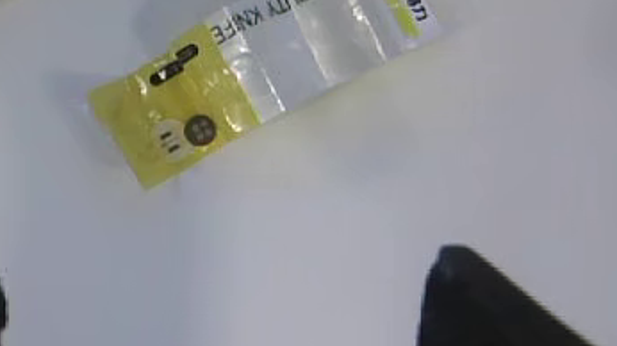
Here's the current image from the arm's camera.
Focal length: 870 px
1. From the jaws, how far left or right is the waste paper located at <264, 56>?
22 mm right.
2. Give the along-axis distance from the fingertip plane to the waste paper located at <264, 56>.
~158 mm.
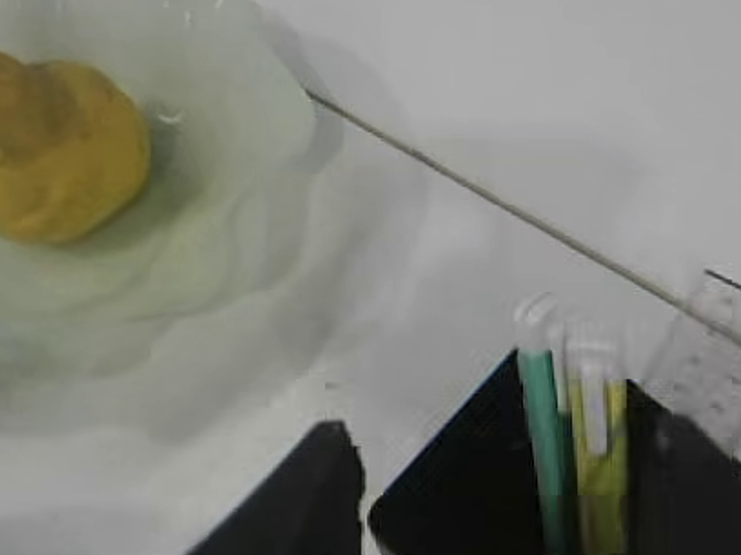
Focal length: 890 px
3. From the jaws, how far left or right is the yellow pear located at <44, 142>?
160 mm left.
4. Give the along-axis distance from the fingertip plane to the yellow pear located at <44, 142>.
~220 mm.
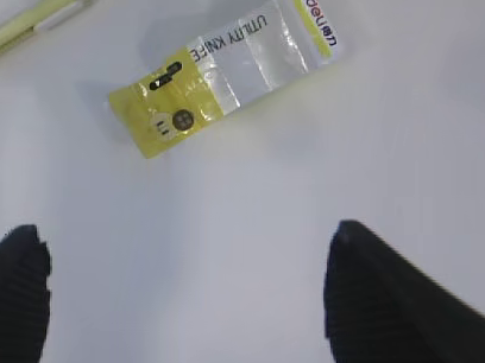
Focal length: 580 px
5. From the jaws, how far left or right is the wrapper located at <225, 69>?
23 mm right.
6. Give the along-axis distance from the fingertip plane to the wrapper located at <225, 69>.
~160 mm.
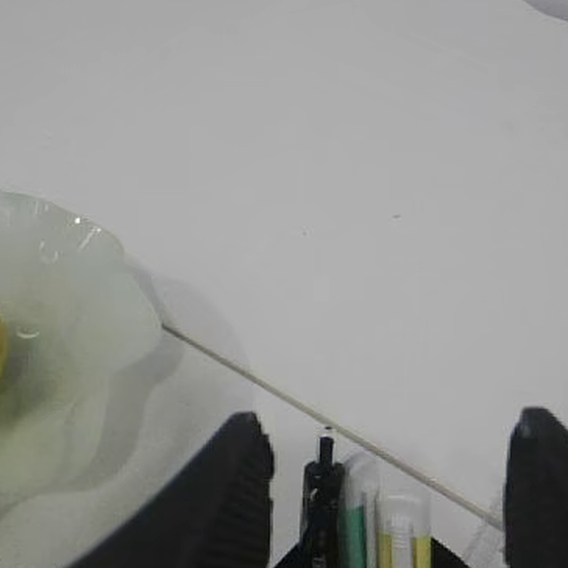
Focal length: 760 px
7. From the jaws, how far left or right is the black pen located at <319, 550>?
17 mm left.
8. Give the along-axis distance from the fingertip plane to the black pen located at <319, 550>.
~62 mm.
